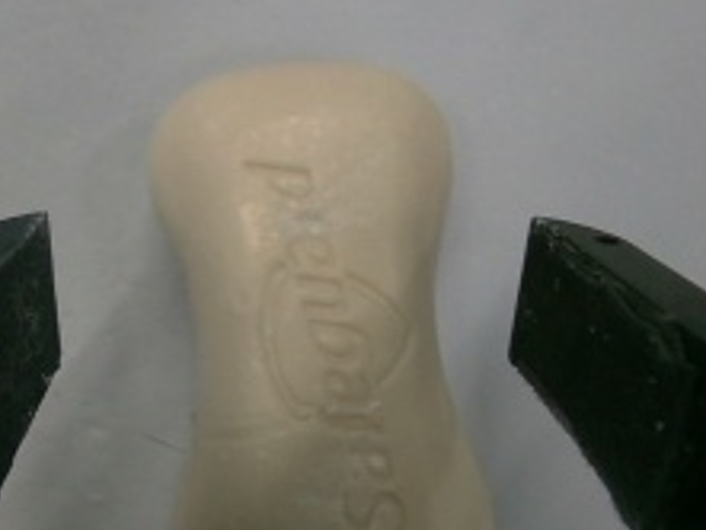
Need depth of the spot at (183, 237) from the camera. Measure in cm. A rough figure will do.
11 centimetres
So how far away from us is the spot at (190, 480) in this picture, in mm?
105 millimetres
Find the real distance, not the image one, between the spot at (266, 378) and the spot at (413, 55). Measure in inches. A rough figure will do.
3 inches
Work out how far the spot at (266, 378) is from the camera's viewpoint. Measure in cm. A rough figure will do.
10 centimetres
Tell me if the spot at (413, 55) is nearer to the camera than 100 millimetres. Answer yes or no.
no
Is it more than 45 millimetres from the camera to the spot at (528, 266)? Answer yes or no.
yes
